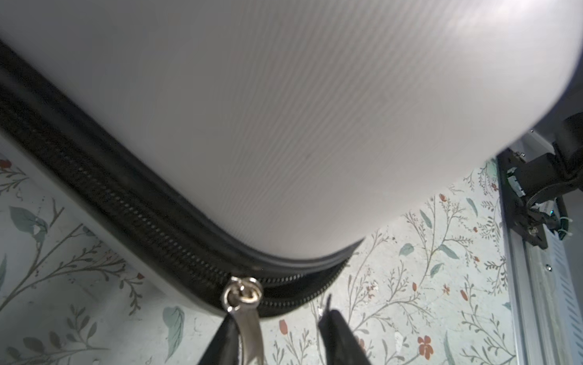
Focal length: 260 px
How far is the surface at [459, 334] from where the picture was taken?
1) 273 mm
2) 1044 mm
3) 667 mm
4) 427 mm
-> 1) 273 mm
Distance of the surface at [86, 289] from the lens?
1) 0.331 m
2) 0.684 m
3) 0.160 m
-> 3) 0.160 m
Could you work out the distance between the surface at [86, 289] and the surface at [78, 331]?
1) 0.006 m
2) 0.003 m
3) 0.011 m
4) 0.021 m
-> 4) 0.021 m
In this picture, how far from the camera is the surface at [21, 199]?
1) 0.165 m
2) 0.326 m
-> 1) 0.165 m
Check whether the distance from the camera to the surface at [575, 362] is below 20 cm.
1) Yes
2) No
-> 2) No
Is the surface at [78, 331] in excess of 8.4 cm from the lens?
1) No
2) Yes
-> 2) Yes
